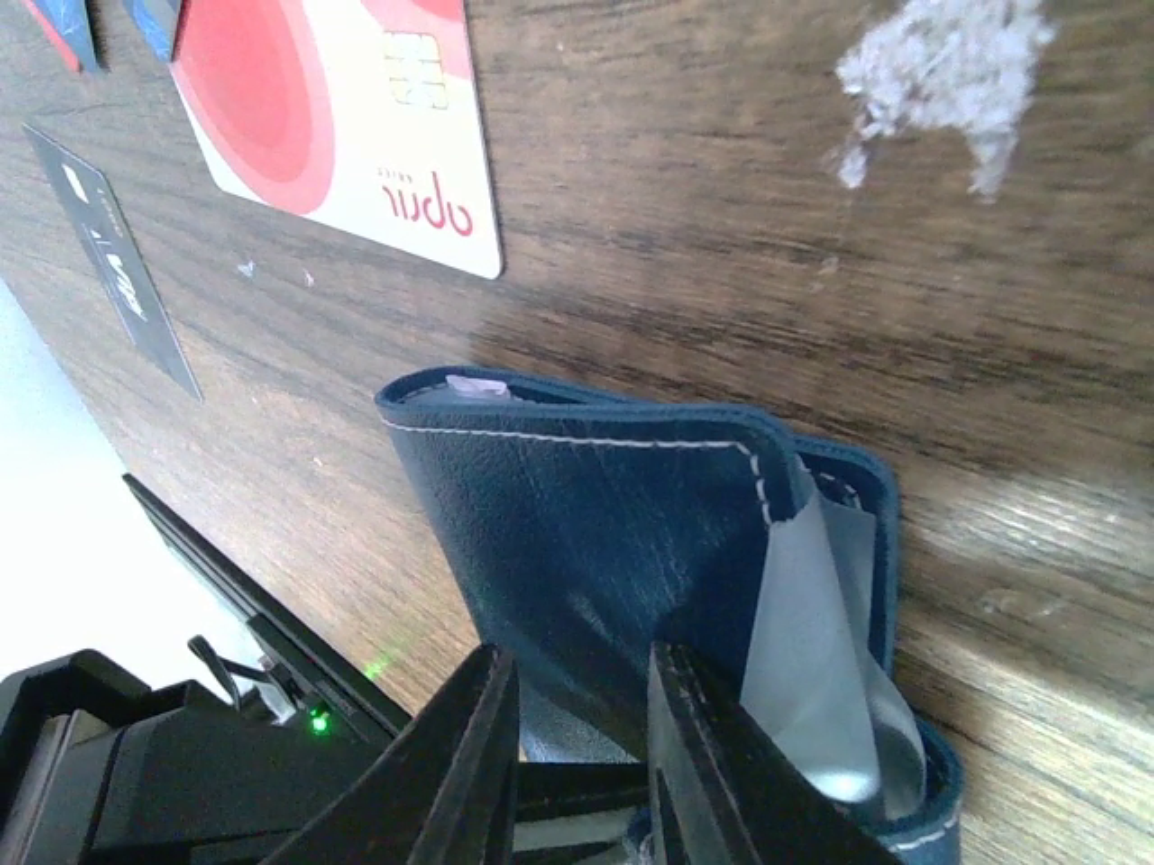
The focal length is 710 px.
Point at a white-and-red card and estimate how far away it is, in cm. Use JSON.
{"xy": [334, 109], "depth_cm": 10.6}
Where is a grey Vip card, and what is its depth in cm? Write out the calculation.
Pixel: (85, 197)
Endpoints: (61, 147), (179, 382)
Span in the image = √((179 − 61)² + (382 − 147)²) = 263 px
Real span ≈ 8.4 cm
Distance = focal length × real span ÷ span in the image = 710 × 8.4 ÷ 263 = 22.7 cm
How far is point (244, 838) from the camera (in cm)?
9.1
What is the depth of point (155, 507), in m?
0.517
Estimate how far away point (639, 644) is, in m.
0.096
